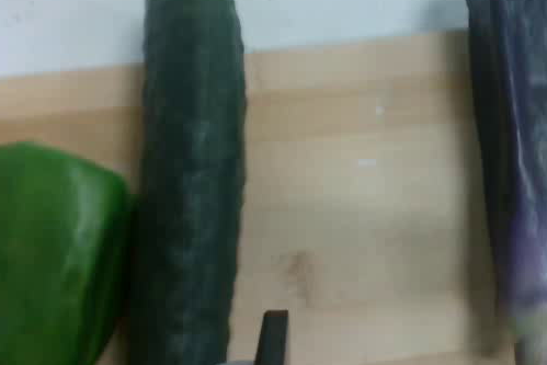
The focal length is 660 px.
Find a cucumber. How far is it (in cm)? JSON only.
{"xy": [192, 169], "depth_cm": 22.4}
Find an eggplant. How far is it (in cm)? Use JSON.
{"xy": [532, 169], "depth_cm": 24.8}
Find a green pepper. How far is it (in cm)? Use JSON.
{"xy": [37, 267], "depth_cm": 20.1}
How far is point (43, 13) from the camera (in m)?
0.301
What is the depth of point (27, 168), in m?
0.208
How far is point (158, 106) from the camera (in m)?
0.232
